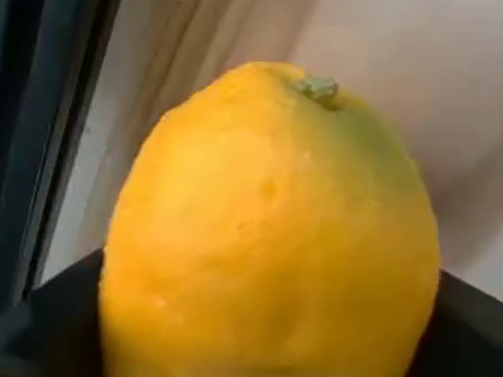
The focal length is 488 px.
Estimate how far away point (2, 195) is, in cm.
11.8
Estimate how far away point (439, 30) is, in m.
0.089
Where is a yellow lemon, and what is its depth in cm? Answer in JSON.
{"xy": [272, 251], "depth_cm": 6.5}
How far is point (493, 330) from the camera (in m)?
0.065
